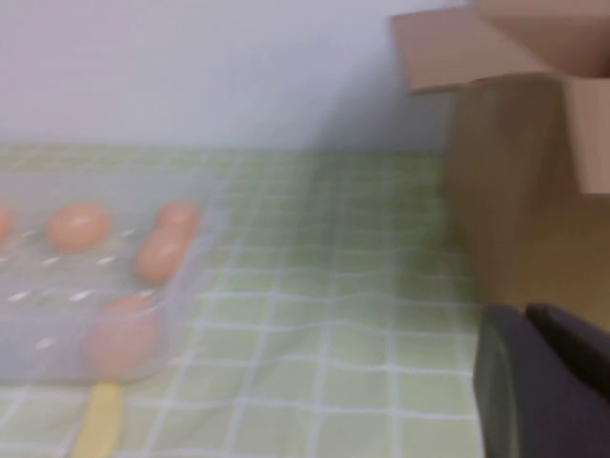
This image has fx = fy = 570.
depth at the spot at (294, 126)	0.75 m
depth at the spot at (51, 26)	0.72 m
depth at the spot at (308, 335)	0.42 m
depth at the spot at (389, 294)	0.46 m
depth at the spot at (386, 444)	0.33 m
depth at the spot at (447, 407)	0.35 m
